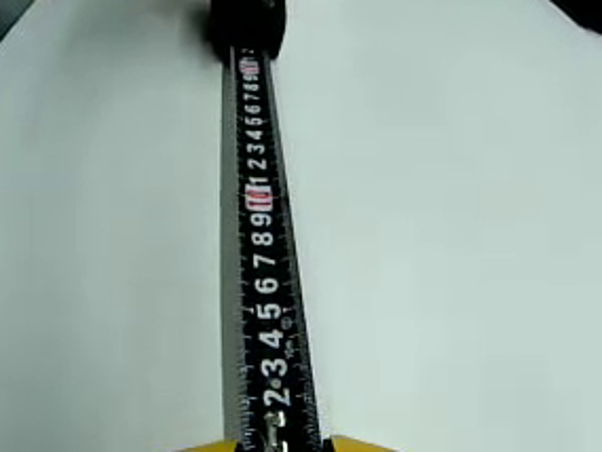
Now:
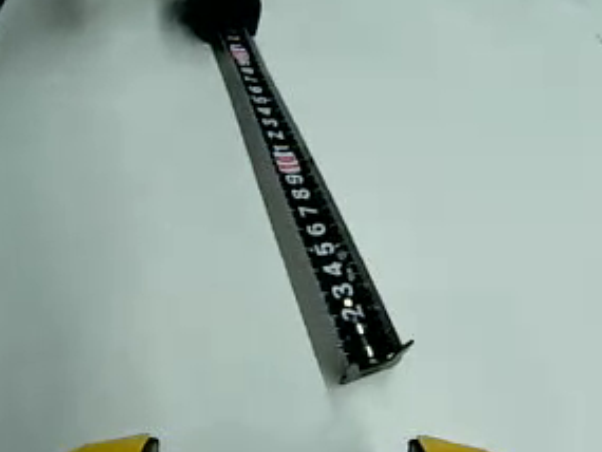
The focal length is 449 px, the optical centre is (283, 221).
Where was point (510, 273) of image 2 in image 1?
[502, 392]
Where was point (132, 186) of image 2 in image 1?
[94, 210]
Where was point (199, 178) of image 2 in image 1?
[165, 214]
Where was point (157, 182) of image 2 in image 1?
[120, 211]
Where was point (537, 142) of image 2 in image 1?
[576, 229]
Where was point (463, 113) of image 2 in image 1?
[495, 182]
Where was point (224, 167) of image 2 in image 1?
[195, 207]
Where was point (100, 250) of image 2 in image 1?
[43, 273]
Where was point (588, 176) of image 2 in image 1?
out of view
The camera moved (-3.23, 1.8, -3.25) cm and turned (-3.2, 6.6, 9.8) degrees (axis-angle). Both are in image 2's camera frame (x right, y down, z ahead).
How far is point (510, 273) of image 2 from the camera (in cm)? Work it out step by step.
Match in image 1: (502, 392)
Lens distortion: too large to triangulate
Estimated depth ≈ 19.1 cm
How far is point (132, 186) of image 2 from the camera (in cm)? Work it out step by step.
Match in image 1: (94, 210)
Lens distortion: too large to triangulate
Estimated depth ≈ 21.0 cm
